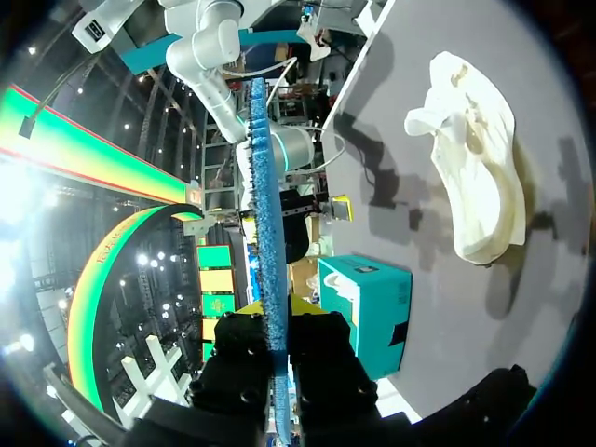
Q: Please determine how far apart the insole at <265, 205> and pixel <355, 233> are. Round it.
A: roughly 67 cm
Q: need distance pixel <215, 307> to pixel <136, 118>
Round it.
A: roughly 765 cm
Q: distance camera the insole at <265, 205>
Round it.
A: roughly 7 cm
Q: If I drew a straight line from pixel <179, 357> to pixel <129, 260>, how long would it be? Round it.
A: roughly 377 cm
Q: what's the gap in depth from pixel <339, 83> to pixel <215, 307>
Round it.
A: roughly 514 cm
